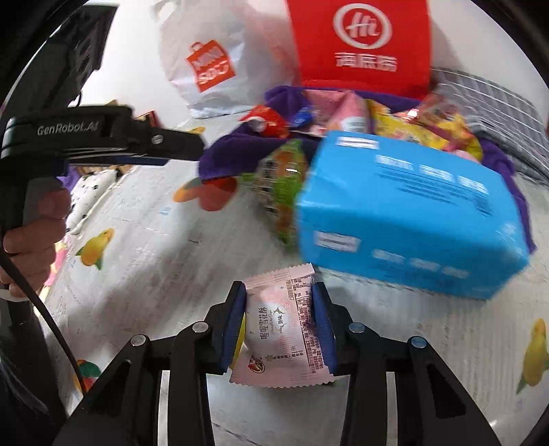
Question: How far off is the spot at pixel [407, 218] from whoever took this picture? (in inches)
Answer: 3.4 inches

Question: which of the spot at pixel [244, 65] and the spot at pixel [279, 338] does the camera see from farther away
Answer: The spot at pixel [244, 65]

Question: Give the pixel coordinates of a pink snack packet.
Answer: [281, 326]

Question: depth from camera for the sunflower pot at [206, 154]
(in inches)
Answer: Not in view

